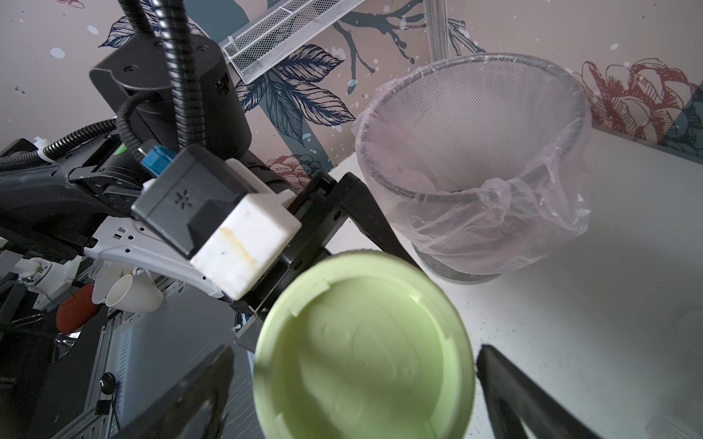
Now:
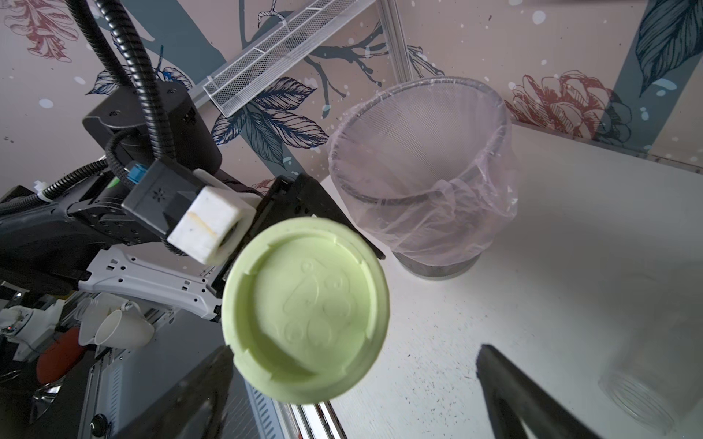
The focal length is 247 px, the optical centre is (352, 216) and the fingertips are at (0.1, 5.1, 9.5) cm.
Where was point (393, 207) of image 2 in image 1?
[433, 204]
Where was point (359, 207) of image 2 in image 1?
[389, 199]
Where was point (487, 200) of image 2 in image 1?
[551, 208]
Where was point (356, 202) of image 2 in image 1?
[386, 193]
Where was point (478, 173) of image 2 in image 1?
[545, 174]
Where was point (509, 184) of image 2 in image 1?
[580, 191]
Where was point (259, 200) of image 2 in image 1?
[293, 198]
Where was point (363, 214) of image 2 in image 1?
[392, 207]
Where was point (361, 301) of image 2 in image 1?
[429, 368]
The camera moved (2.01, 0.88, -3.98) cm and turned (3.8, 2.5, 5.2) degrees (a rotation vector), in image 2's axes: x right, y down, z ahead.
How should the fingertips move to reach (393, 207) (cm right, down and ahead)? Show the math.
Match in image 1: (433, 204)
Lens distortion: small
Without the rotation = (433, 204) rotated by (-3.8, -2.5, -5.2) degrees = (420, 214)
Parallax in x = 420 - 393 = 27 px
Pixels from centre = 420 - 352 = 68 px
Depth = (focal length * move right - pixels from centre * move ahead) / parallax = (247 * 2.01 - 68 * (-3.98)) / 27 = (496.47 - (-270.64)) / 27 = 767.11 / 27 = 28.4 cm
Right of the camera = (x - centre x) * depth / focal length = (393 - 352) * 28.4 / 247 = 4.7 cm
Down from the camera = (y - centre y) * depth / focal length = (207 - 216) * 28.4 / 247 = -1.0 cm
From the fingertips = (right, down, depth) - fingertips = (4.7, -1.0, 28.4) - (0.1, 5.1, 9.5) = (4.6, -6.1, 18.9) cm
Between the fingers? no
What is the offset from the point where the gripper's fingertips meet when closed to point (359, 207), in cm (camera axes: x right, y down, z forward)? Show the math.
Match in image 1: (389, 199)
Lens distortion: small
Without the rotation = (389, 199) rotated by (-3.8, -2.5, -5.2) degrees = (377, 213)
Parallax in x = 377 - 359 = 18 px
Pixels from centre = 377 - 352 = 25 px
Depth = (focal length * move right - pixels from centre * move ahead) / parallax = (247 * 2.01 - 25 * (-3.98)) / 18 = (496.47 - (-99.5)) / 18 = 595.97 / 18 = 33.1 cm
Right of the camera = (x - centre x) * depth / focal length = (359 - 352) * 33.1 / 247 = 0.9 cm
Down from the camera = (y - centre y) * depth / focal length = (207 - 216) * 33.1 / 247 = -1.2 cm
From the fingertips = (right, down, depth) - fingertips = (0.9, -1.2, 33.1) - (0.1, 5.1, 9.5) = (0.8, -6.3, 23.6) cm
Between the fingers? no
